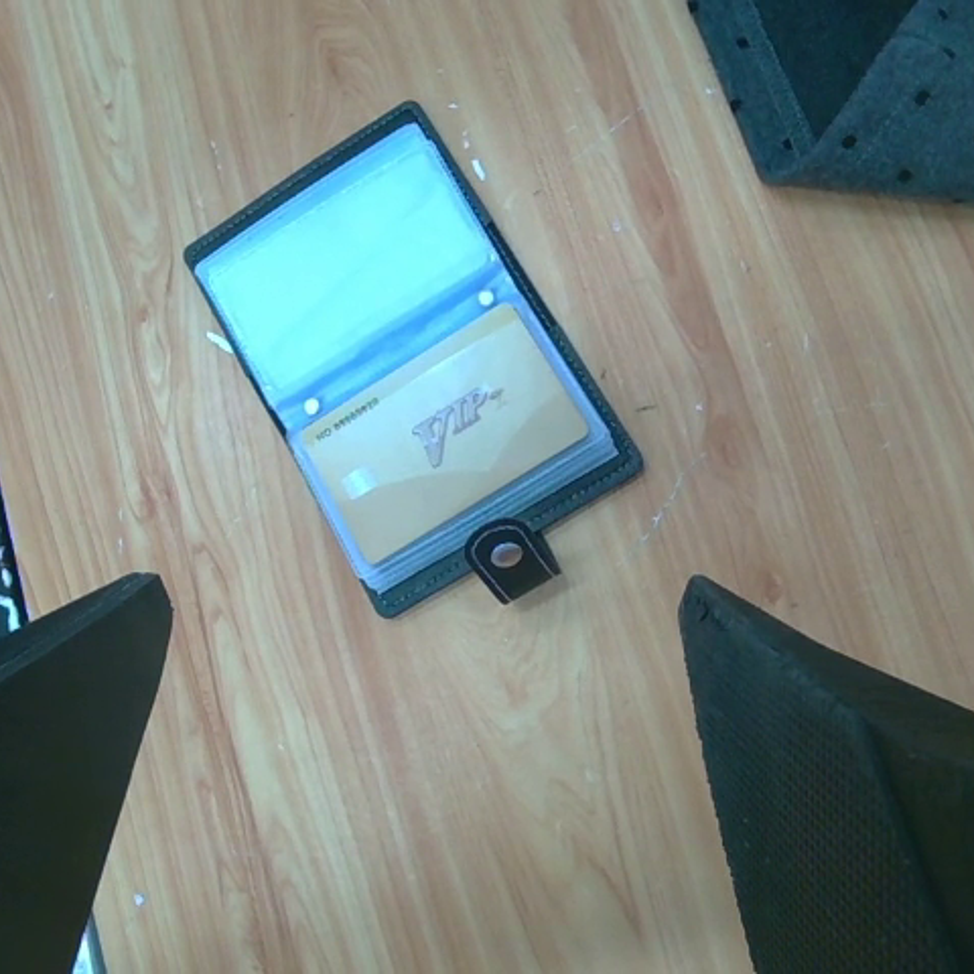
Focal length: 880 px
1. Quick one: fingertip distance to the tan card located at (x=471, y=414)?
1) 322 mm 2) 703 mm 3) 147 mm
3) 147 mm
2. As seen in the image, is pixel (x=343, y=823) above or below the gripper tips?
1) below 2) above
1) below
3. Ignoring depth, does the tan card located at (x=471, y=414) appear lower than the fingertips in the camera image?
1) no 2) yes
1) no
